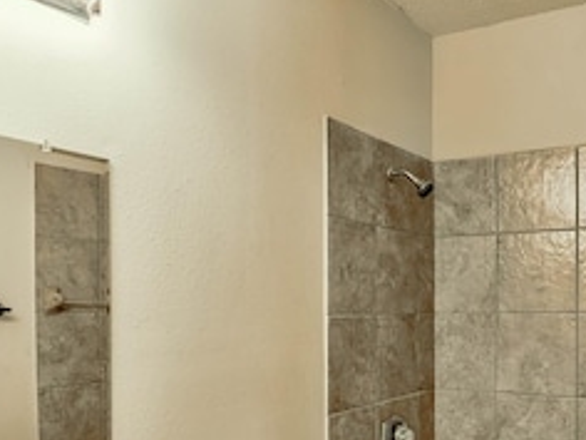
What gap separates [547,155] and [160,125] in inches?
58.0

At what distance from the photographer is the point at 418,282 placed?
2.40 metres

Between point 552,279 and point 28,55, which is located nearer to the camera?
point 28,55

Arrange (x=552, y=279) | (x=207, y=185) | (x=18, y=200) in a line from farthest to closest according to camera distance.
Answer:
1. (x=552, y=279)
2. (x=207, y=185)
3. (x=18, y=200)

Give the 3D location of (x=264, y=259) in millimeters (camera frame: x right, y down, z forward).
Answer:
(-66, 119, 1765)

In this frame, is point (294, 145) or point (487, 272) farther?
point (487, 272)

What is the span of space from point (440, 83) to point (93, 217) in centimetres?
172

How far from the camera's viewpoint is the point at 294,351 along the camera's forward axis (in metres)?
1.83

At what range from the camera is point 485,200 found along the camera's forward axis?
244cm

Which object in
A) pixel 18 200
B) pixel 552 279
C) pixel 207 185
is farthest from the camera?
pixel 552 279

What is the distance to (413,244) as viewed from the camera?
239 centimetres

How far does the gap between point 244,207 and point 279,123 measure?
293 millimetres

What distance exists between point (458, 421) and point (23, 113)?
1875 millimetres

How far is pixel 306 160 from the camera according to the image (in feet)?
6.40

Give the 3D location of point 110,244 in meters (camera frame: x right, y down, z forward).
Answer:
(-0.37, 0.06, 1.38)

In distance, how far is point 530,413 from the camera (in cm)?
222

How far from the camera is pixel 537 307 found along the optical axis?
2.26 m

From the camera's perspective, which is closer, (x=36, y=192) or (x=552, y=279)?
(x=36, y=192)

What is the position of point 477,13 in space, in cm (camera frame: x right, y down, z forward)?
(71, -75, 244)

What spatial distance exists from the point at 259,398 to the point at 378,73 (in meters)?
1.24

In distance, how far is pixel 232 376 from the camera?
1622 millimetres

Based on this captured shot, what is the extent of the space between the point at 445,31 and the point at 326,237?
1133 millimetres

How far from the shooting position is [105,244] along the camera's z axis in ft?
4.49
